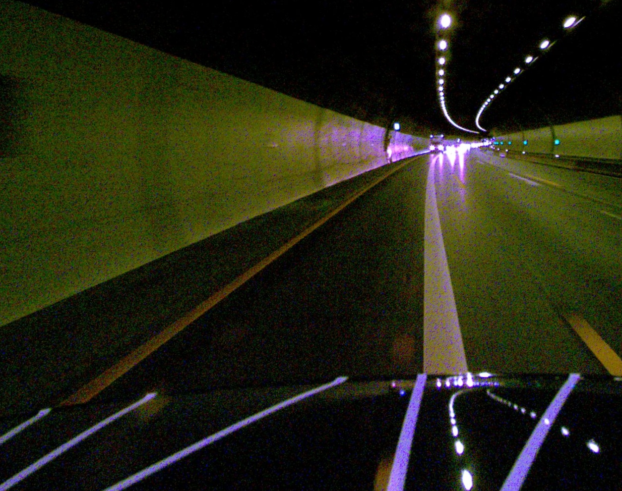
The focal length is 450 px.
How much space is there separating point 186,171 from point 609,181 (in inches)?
527

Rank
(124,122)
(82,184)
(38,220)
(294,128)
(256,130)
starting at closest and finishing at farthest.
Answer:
(38,220)
(82,184)
(124,122)
(256,130)
(294,128)

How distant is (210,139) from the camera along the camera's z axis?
8860 mm

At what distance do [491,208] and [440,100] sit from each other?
1959 inches

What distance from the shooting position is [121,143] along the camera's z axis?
22.0 ft

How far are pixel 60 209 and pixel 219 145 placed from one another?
389cm

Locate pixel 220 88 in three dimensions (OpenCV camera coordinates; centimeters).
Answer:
(-163, -293, 869)

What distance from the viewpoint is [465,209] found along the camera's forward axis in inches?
417

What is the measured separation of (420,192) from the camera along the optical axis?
14773mm

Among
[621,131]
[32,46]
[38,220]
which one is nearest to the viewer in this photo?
[32,46]

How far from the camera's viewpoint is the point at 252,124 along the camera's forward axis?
10678mm

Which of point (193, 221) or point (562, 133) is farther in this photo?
point (562, 133)

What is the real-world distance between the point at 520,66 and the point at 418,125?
31202mm

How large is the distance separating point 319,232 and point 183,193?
8.34 ft

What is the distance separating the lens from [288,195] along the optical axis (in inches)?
514

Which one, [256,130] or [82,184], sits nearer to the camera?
[82,184]

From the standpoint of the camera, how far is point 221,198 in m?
9.43

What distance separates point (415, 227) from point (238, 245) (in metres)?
3.30

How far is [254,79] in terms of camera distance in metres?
9.91

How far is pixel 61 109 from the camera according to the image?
5.61 metres

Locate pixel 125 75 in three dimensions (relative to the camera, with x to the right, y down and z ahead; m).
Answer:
(-2.34, -2.24, 6.35)

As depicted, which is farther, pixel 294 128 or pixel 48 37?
pixel 294 128

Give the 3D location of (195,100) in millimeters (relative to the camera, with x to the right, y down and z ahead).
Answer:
(-1882, -2464, 8029)
